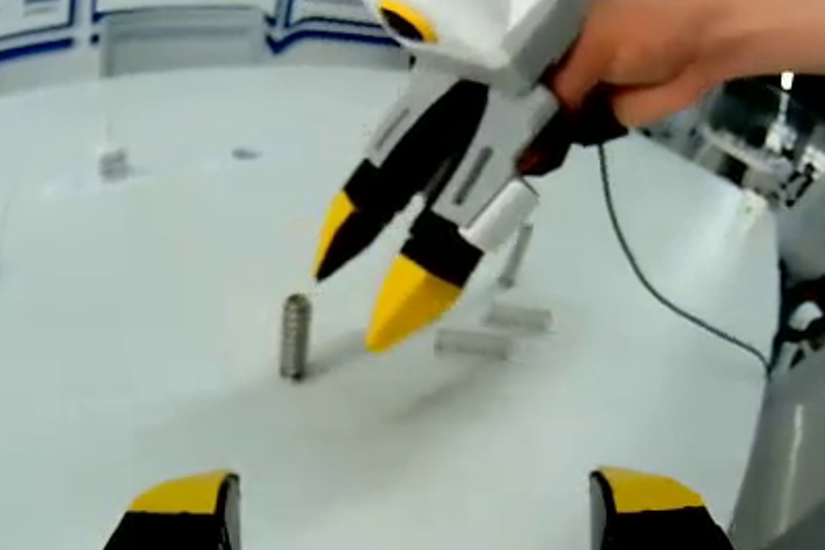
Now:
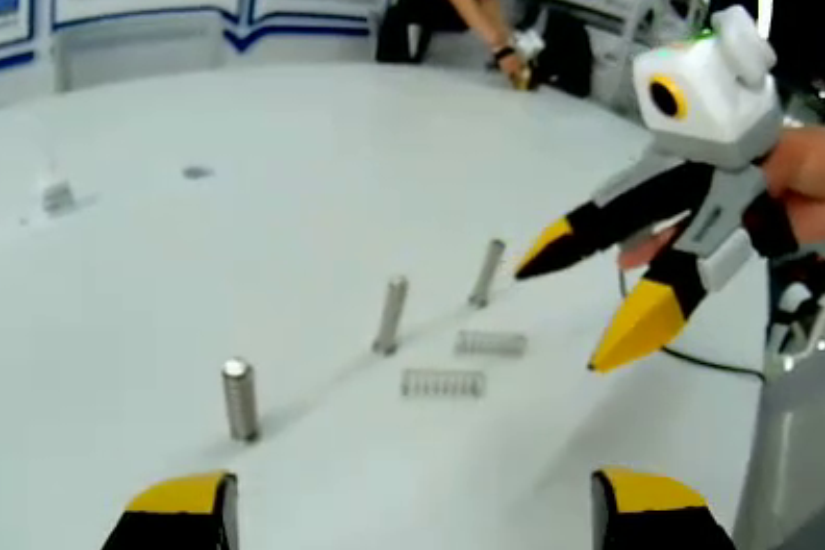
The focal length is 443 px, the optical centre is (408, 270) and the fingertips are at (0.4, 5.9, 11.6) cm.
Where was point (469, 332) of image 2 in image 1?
[499, 306]
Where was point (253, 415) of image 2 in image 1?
[304, 353]
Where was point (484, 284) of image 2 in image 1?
[512, 266]
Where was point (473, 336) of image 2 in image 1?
[502, 310]
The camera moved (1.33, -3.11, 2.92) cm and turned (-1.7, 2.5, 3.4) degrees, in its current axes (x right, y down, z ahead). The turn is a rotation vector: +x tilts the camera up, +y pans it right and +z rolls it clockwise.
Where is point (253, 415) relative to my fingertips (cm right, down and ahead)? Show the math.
Same point in image 1: (304, 353)
Lens distortion: too large to triangulate
Depth ≈ 20.9 cm
Right of the camera ≈ -8.0 cm
Down from the camera ≈ 7.5 cm
Offset = (right, down, depth) − fingertips = (-8.0, 7.5, 20.9) − (0.4, 5.9, 11.6) = (-8.4, 1.6, 9.3) cm
Would closing now pinch that exact spot? no
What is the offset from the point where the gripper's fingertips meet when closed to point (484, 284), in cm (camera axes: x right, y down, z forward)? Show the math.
Same point in image 1: (512, 266)
Lens distortion: small
Corrected for the turn = (512, 266) rotated by (1.7, -2.5, -3.4) degrees = (491, 247)
Shift in y = 247 − 284 = -37 px
Pixels from centre = 247 − 270 = -23 px
Depth = (focal length × move down − pixels from centre × move ahead) / shift = (443 × (-3.11) − (-23) × 2.92) / (-37) = (-1377.73 − (-67.16)) / (-37) = -1310.57 / (-37) = 35.4 cm
Right of the camera = (x − centre x) × depth / focal length = (484 − 408) × 35.4 / 443 = 6.1 cm
Down from the camera = (y − centre y) × depth / focal length = (284 − 270) × 35.4 / 443 = 1.1 cm
Offset = (right, down, depth) − fingertips = (6.1, 1.1, 35.4) − (0.4, 5.9, 11.6) = (5.7, -4.8, 23.8) cm
Would closing now pinch that exact spot? no
